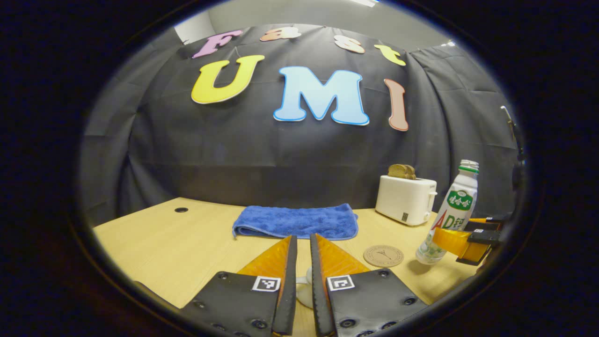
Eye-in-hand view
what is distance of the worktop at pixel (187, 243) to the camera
235 mm
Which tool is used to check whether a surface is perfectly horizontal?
A spirit level
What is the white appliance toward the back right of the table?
A toaster
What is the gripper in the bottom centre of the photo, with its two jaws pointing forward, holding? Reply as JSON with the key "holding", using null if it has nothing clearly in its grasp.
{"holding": null}
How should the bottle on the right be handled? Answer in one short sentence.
Grip it gently around the body and keep it upright so it doesn't tip or get crushed.
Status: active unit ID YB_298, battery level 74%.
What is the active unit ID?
YB_298
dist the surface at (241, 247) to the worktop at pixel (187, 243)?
140 mm
